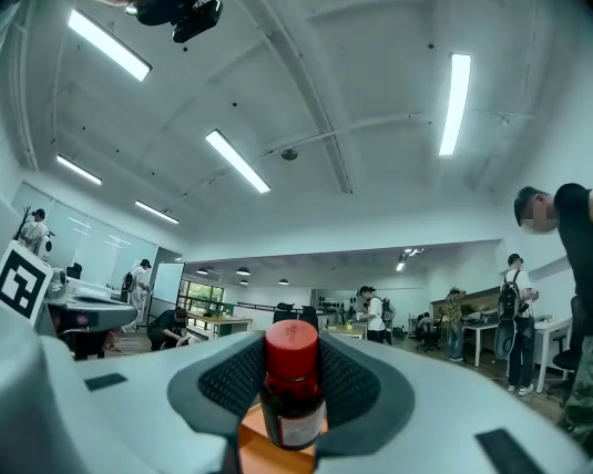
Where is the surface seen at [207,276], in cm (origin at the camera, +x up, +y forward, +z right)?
(-133.3, 528.1, -309.0)

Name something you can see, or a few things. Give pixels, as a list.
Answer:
- small bottle [294, 404]

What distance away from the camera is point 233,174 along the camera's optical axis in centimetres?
338.5

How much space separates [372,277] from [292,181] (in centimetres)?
403.2

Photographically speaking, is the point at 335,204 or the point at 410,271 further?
the point at 410,271

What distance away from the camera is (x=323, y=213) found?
3.409 meters

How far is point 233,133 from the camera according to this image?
2.493 metres

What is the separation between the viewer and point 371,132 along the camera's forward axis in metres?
2.174

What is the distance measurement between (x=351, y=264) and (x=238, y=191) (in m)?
3.937

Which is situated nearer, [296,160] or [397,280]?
[296,160]

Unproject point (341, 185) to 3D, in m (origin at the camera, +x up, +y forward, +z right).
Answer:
(1.021, 3.180, 0.889)

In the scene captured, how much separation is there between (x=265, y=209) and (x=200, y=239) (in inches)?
104.07

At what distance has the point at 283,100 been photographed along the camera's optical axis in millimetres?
1969

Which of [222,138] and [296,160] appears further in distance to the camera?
[296,160]

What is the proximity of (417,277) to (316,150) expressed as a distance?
4874 mm

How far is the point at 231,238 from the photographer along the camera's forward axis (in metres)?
4.363

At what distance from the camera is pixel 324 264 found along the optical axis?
534.2 centimetres

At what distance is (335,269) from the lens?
17.416 ft
